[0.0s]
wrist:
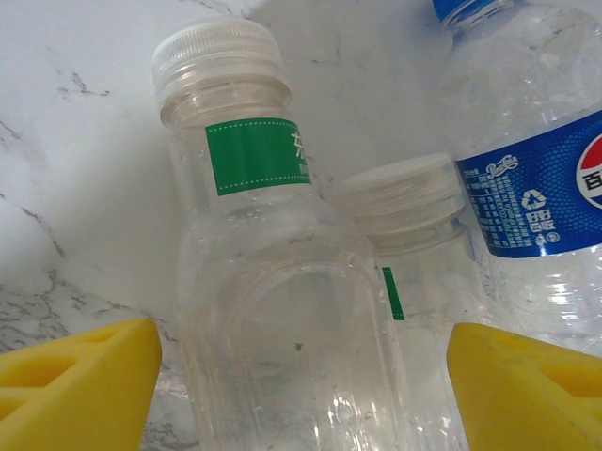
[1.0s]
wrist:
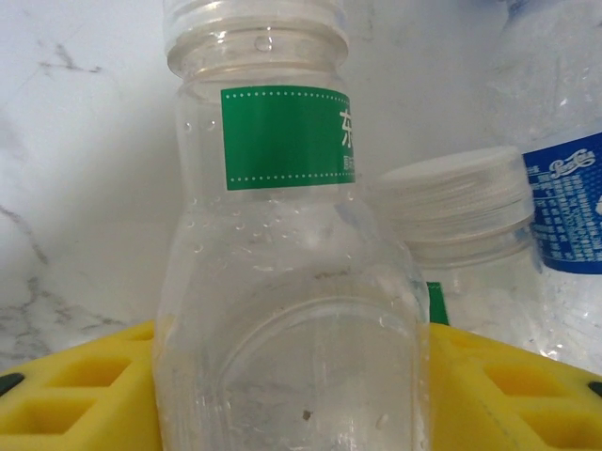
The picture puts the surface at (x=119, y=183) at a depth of 10.8 centimeters.
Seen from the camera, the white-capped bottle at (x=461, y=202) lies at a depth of 9.1 centimeters.
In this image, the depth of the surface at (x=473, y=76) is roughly 13.7 centimeters.
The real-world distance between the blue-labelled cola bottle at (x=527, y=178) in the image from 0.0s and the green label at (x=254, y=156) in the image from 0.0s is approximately 9.4 centimeters.
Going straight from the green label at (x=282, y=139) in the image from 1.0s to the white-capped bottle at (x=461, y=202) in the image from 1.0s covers 4.8 centimeters.
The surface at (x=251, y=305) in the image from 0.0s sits 8.3 centimeters from the camera.
